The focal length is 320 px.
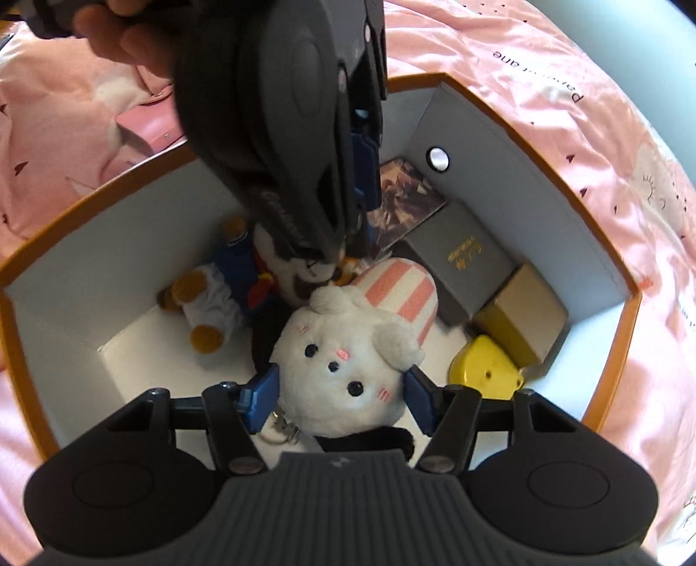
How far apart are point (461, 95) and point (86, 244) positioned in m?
0.24

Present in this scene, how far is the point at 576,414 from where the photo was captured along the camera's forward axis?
5.03 inches

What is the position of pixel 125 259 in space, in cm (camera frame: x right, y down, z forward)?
(-11.3, -1.8, 14.3)

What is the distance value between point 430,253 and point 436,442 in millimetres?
171

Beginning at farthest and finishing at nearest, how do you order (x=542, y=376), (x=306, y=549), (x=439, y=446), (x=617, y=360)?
(x=542, y=376) > (x=617, y=360) > (x=439, y=446) > (x=306, y=549)

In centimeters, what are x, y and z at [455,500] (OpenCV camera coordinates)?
(1.9, 3.4, 4.3)

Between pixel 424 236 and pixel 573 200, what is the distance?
0.364ft

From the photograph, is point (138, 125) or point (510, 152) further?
point (138, 125)

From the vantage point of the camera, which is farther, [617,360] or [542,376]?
[542,376]

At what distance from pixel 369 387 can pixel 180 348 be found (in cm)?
13.1

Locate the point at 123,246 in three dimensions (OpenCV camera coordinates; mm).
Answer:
(-109, -23, 135)

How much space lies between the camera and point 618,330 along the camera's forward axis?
0.15 meters

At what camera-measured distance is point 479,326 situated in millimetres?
224

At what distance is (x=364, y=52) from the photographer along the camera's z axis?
0.331 feet

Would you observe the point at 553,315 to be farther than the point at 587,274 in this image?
Yes

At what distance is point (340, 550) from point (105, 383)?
0.19 metres

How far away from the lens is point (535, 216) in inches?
7.92

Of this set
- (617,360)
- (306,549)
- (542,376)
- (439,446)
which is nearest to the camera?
(306,549)

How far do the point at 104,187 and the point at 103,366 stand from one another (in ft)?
0.40

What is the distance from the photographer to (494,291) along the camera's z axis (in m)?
0.22

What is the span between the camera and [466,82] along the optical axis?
1.085 ft

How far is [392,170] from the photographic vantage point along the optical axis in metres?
0.26

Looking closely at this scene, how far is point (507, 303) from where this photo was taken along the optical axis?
0.20 meters
